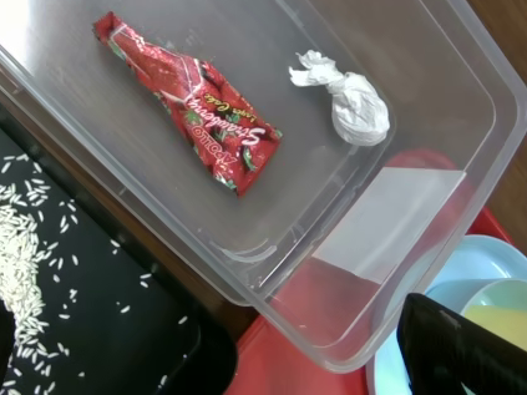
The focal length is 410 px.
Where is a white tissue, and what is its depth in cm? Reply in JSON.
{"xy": [361, 125], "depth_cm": 27.0}
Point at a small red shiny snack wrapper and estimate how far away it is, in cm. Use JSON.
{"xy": [234, 140], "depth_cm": 26.0}
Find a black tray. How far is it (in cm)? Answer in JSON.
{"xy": [132, 347], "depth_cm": 24.8}
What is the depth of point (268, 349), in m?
0.275
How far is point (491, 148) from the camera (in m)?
0.213
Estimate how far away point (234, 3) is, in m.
0.276
